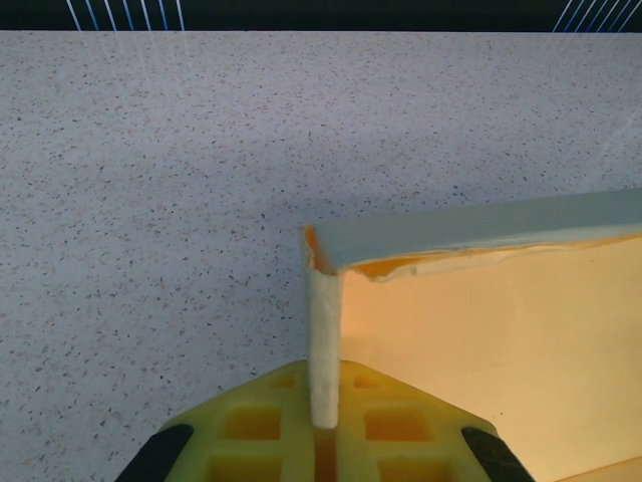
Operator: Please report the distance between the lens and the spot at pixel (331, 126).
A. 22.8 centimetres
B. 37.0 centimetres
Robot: B. 37.0 centimetres
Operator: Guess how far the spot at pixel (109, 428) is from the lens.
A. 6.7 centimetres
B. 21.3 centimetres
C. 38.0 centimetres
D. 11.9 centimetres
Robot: B. 21.3 centimetres
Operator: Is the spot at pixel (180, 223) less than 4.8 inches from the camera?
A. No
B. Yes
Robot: A. No
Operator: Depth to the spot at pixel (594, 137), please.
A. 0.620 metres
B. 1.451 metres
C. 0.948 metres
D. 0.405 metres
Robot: D. 0.405 metres
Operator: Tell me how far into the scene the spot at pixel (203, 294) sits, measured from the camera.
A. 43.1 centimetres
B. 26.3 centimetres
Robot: B. 26.3 centimetres
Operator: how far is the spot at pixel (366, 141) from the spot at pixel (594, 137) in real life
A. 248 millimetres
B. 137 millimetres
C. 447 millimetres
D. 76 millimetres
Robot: A. 248 millimetres
